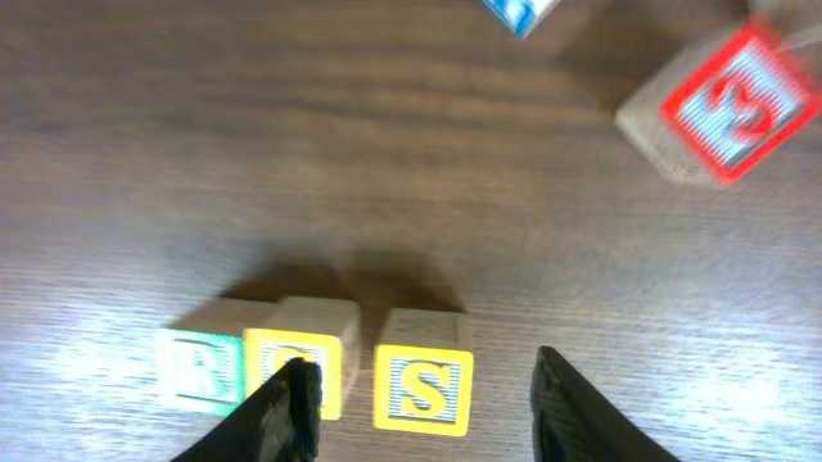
The cube at (x=424, y=367) width?
Options: 0.031m | 0.017m
Answer: 0.031m
